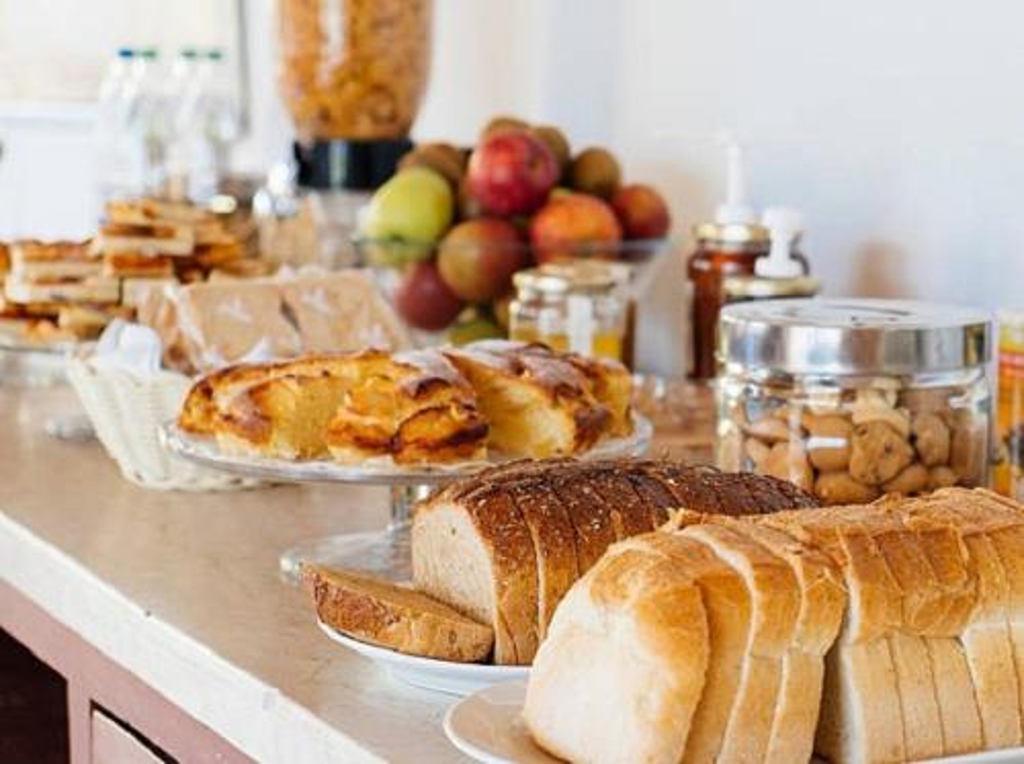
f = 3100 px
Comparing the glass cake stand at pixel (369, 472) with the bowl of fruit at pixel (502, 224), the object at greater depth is the bowl of fruit.
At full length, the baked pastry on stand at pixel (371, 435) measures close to 0.31 m.
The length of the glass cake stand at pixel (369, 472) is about 0.30 m.
